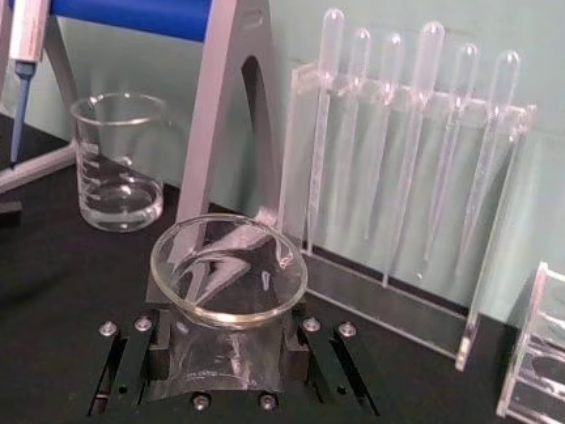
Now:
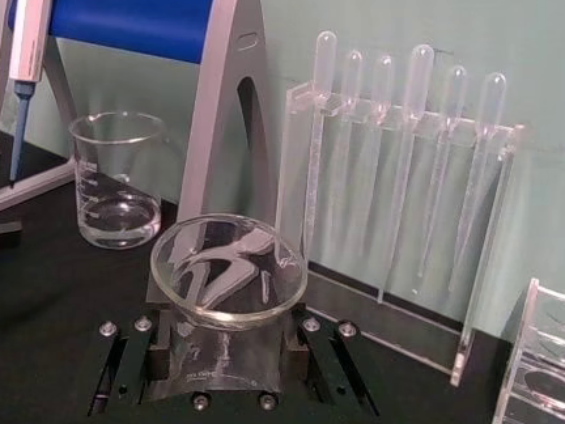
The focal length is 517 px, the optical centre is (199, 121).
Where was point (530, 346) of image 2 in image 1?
[538, 330]
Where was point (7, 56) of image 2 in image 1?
[7, 36]
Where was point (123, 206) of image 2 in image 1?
[125, 188]
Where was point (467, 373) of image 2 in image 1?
[472, 357]
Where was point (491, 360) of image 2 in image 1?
[497, 344]
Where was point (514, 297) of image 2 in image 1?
[522, 280]
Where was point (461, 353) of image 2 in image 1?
[466, 338]
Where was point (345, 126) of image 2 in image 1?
[352, 107]
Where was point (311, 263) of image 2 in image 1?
[315, 247]
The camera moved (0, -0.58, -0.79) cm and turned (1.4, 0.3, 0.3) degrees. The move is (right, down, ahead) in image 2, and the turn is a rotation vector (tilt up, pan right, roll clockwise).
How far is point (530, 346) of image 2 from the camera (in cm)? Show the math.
Match in image 1: (538, 330)
Lens distortion: small
Corrected for the turn = (538, 330) rotated by (-1.4, -0.3, -0.3) degrees = (539, 342)
Shift in x = 539 − 530 = 9 px, too small to triangulate
Depth by eye ≈ 37.2 cm
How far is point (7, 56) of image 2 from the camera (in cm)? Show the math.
Match in image 1: (7, 36)
Lens distortion: small
Corrected for the turn = (7, 36) rotated by (-1.4, -0.3, -0.3) degrees = (4, 50)
Shift in y = 50 − 56 = -6 px, too small to triangulate
Depth by eye ≈ 52.2 cm
